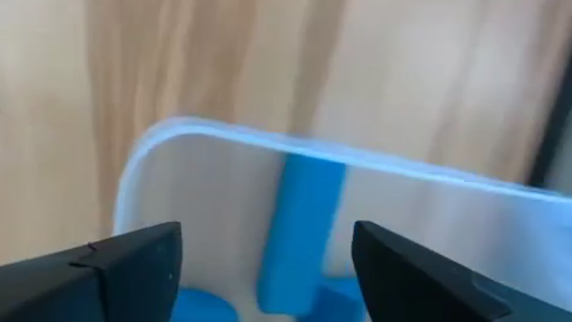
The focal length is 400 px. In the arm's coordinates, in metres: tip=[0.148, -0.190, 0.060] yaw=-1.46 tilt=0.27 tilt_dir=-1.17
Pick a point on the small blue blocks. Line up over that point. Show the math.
Small blue blocks: at (301, 235)
Going straight down, the gripper lands at: (212, 172)
Offset right in the image ~ 0.040 m
Offset up in the image ~ -0.032 m
Image right, in the arm's axes = (cos(yaw), sin(yaw)) = (cos(-1.46), sin(-1.46)) = (0.111, -0.994)
Image up, in the arm's axes = (-sin(yaw), cos(yaw)) = (0.994, 0.111)
Move = offset right * image right + offset up * image up = 0.040 * (0.111, -0.994) + (-0.032) * (0.994, 0.111) = (-0.027, -0.043) m
Goal = tip + move = (0.148, -0.190) + (-0.027, -0.043) = (0.121, -0.233) m
Length of the move = sqrt((-0.027)**2 + (-0.043)**2) = 0.051 m
Lined up already (within 0.02 m)? 0.051 >= 0.02, so no
